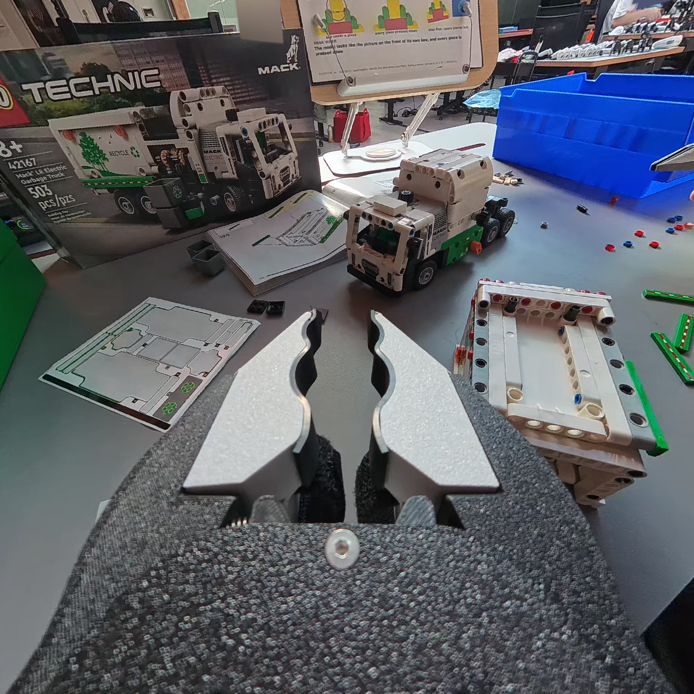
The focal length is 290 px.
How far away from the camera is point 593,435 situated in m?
0.126

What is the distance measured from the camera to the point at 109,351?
262 millimetres

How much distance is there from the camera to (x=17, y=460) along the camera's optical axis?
0.194 m

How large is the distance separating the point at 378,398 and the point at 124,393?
19.7 centimetres

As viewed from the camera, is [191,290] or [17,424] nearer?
[17,424]

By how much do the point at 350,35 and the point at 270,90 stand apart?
180 millimetres

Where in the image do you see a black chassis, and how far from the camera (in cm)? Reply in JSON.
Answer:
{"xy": [407, 281], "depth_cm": 26.5}

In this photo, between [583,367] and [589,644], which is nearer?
[589,644]

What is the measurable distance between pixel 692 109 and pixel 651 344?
31.0cm

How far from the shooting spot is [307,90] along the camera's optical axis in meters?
0.390

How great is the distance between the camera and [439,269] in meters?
0.315

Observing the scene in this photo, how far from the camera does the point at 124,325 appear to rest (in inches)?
11.25

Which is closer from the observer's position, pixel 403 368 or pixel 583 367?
pixel 403 368

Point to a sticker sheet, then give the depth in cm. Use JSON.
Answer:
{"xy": [150, 360], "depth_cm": 25.0}

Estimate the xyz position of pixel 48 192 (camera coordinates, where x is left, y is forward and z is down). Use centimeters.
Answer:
(32.1, 31.2, -16.5)

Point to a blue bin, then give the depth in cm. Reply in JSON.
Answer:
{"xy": [593, 131], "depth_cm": 40.6}

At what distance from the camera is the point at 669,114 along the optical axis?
33.6 cm

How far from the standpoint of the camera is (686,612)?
12.5 cm

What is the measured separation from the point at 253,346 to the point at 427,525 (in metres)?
0.223

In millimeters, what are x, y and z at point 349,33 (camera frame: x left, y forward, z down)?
(-3, 428, -461)
